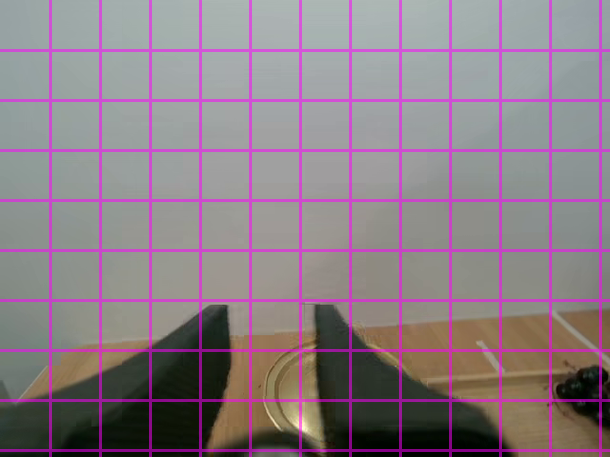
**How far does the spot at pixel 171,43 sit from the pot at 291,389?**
~42.5 cm

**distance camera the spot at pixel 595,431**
~41.9 cm

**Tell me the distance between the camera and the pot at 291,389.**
~41.0 cm

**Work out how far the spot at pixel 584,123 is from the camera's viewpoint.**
~51.5 cm

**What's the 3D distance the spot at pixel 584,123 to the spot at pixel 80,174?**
~69.4 cm

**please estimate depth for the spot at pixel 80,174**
~48.8 cm

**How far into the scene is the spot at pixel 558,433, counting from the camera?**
~41.8 cm

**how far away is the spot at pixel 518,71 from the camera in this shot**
~48.0 cm

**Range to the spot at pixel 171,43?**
~43.5 cm

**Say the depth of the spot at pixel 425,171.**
~52.4 cm

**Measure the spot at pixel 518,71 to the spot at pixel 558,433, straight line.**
~44.4 cm

